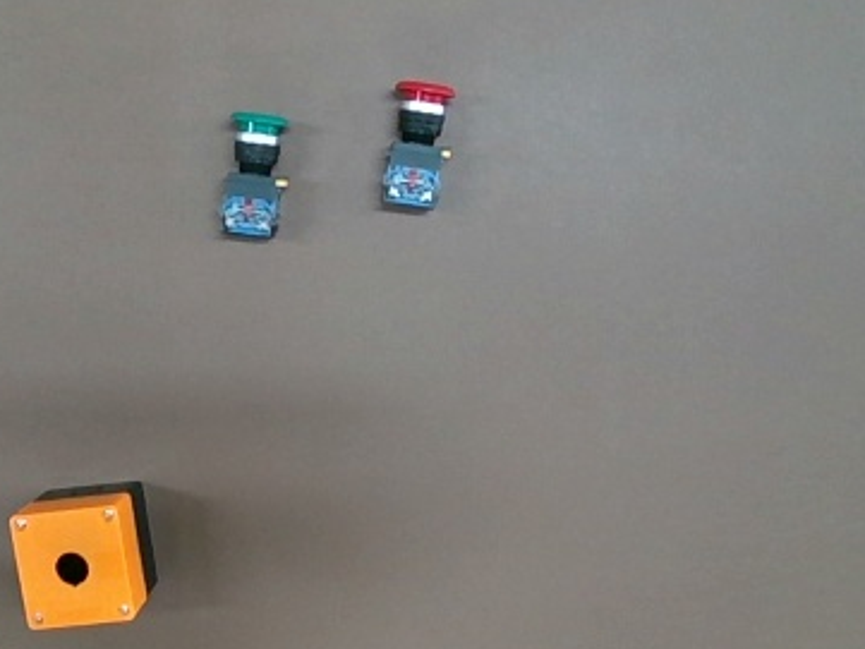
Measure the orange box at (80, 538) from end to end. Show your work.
Actual size ≈ 9.0 cm
Opposite edges: (73, 489), (94, 624)
Size in pixels = √((94 − 73)² + (624 − 489)²) = 137 px
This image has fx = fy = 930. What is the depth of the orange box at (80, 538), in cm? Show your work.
Distance from the camera = focal length × actual size ÷ size in pixels = 930 × 9.0 ÷ 137 = 61.1 cm
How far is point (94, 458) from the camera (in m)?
0.657
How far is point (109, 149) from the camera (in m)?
0.624
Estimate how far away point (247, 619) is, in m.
0.670
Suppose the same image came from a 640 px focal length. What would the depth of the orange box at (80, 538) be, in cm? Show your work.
Distance from the camera = focal length × actual size ÷ size in pixels = 640 × 9.0 ÷ 137 = 42.0 cm
